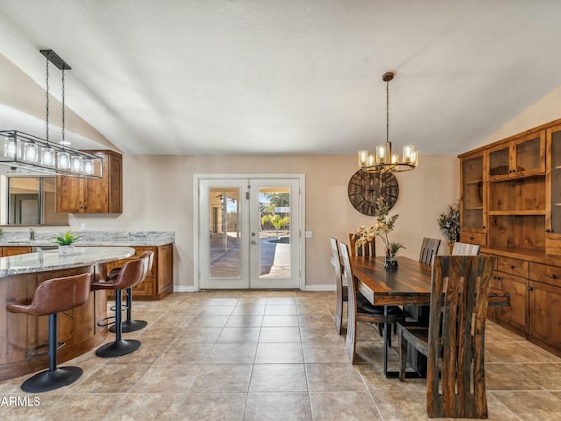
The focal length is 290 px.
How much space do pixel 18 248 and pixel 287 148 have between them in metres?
4.48

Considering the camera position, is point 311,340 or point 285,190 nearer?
point 311,340

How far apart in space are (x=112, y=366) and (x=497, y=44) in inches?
180

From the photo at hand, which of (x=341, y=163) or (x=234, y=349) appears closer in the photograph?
(x=234, y=349)

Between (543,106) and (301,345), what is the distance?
12.9ft

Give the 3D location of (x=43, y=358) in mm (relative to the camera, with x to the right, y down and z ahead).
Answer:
(-2124, 1329, 2600)

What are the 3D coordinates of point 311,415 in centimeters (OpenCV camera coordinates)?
(21, 140, 195)

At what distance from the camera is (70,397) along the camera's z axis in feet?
7.13

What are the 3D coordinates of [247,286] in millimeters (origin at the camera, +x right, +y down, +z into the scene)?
(-576, 1354, 5096)

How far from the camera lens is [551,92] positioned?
321cm

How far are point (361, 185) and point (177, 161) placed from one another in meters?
3.25

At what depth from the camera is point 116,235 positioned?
500 centimetres

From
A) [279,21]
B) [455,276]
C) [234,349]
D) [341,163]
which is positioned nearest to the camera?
[455,276]

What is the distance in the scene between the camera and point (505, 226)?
151 inches

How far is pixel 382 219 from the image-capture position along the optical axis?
10.4 ft

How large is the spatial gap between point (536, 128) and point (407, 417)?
329cm

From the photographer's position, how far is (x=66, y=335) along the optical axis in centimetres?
272

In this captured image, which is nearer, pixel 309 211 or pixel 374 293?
pixel 374 293

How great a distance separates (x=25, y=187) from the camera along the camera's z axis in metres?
5.23

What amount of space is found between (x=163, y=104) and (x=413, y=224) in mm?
4312

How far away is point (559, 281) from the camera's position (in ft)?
8.74

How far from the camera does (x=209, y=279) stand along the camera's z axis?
510cm

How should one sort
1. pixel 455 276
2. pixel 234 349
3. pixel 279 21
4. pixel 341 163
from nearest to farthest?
pixel 455 276 → pixel 279 21 → pixel 234 349 → pixel 341 163
